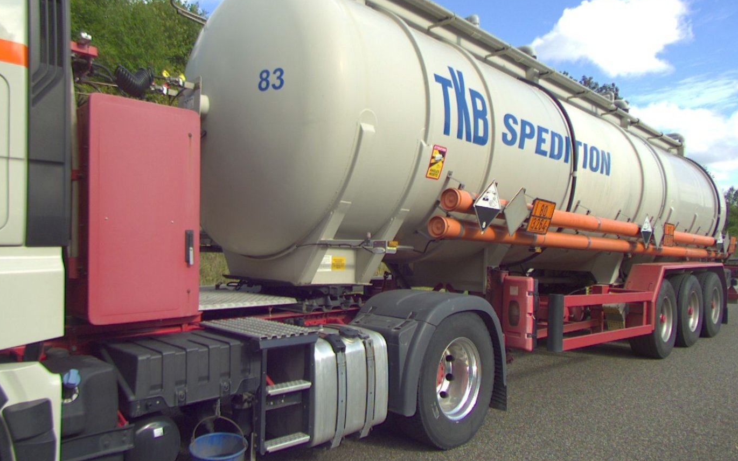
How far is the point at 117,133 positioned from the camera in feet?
8.13

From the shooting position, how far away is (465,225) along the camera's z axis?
4.29 m

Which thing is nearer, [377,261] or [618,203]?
[377,261]

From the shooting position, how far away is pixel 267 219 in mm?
3790

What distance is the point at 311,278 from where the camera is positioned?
3954 mm

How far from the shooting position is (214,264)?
286cm

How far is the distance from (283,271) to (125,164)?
1.86m

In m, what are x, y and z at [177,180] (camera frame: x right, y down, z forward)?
(-1.00, -0.25, 2.69)

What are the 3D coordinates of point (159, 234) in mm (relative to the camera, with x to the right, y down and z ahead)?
(-1066, 19, 2616)

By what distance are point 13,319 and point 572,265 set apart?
7.11 metres

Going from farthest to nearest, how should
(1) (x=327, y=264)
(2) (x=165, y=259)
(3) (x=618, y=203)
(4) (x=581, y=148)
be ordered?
(3) (x=618, y=203), (4) (x=581, y=148), (1) (x=327, y=264), (2) (x=165, y=259)

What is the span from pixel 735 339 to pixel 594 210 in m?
4.82

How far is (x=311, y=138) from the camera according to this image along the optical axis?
3.50 m

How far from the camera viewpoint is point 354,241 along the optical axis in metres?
3.69

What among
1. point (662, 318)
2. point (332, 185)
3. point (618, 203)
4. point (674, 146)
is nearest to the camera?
point (332, 185)

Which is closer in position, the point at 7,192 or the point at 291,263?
the point at 7,192

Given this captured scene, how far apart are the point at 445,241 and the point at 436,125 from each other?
1308 millimetres

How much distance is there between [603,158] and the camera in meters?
6.46

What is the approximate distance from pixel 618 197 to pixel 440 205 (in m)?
3.41

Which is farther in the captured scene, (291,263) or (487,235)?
(487,235)

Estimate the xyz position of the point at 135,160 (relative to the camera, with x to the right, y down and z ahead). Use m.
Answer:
(-1.15, -0.33, 2.52)

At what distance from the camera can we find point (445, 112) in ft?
13.8

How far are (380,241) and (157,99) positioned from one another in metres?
2.06
